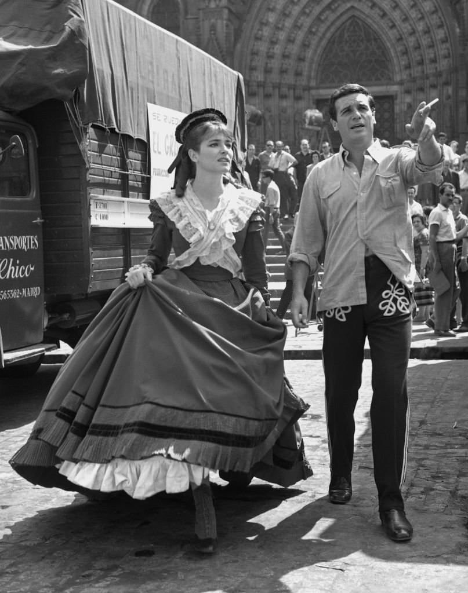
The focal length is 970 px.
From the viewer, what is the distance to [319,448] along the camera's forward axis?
6449mm

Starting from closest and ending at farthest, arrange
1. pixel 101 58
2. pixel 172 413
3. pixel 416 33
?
pixel 172 413 < pixel 101 58 < pixel 416 33

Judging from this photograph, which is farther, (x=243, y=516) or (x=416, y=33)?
(x=416, y=33)

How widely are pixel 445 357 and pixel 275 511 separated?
7.08 metres

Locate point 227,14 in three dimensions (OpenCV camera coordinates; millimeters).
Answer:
(-192, -7807, 26750)

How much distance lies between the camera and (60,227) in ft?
26.6

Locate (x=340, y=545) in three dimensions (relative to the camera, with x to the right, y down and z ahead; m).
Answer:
(0.47, 1.11, 4.30)

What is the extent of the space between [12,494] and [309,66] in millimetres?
24361

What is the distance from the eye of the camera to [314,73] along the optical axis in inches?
1110

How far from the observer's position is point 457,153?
82.4 ft

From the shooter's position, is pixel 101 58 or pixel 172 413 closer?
pixel 172 413

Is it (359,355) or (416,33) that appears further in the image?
(416,33)

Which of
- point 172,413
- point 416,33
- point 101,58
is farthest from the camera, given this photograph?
point 416,33

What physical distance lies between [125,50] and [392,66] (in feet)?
64.2

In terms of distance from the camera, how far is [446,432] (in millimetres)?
6875

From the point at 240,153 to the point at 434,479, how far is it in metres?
7.66

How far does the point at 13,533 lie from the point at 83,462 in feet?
2.39

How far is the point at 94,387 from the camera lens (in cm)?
426

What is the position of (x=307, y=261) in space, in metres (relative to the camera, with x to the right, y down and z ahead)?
(0.37, -0.18, 4.90)

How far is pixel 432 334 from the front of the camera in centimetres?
1309

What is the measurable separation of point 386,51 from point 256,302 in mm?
24160

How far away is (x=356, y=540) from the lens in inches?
172

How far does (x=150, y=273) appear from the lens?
4.54 m
